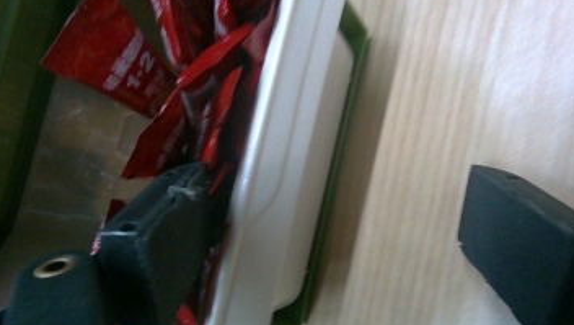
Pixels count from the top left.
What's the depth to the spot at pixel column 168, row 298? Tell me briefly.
Estimated at 0.070 m.
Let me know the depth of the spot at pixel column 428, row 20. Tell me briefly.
Around 0.140 m.
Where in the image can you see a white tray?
column 284, row 142
